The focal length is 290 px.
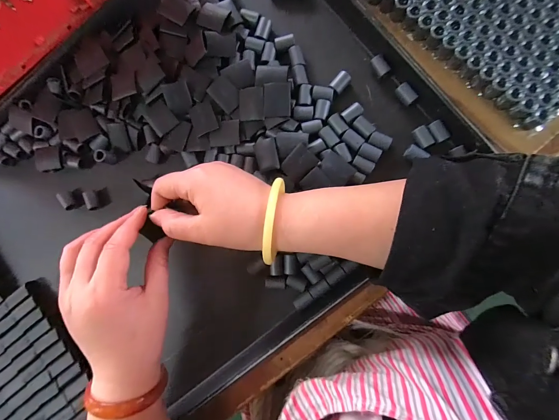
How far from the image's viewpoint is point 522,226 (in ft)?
0.592

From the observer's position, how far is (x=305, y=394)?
237mm

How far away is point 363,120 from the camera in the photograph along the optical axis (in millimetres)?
279

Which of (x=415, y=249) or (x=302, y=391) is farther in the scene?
(x=302, y=391)

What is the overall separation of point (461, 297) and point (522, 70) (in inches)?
7.99

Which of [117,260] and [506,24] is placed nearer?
[117,260]

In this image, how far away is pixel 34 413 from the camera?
1.044ft

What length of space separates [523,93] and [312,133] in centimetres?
18.2

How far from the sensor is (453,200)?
19.2 centimetres

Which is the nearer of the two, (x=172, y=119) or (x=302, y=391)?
(x=302, y=391)

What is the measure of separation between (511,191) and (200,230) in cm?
21.4

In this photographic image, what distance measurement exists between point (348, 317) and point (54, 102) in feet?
1.281

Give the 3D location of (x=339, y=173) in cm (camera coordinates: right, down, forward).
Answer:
(5.6, -3.4, 27.2)

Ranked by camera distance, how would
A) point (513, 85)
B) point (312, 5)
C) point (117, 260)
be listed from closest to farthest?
point (117, 260)
point (513, 85)
point (312, 5)

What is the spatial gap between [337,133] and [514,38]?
168mm

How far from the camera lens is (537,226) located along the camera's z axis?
0.180 meters

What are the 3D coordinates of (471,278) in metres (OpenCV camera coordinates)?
(0.128, 0.046, 0.193)

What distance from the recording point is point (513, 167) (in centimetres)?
19.5

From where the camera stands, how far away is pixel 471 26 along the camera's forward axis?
255mm

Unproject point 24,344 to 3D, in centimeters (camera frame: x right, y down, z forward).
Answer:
(-28.3, 14.9, 32.1)

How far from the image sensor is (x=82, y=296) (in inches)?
8.13

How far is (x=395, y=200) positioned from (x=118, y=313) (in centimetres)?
21.5

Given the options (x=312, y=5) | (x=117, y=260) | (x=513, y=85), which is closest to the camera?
(x=117, y=260)
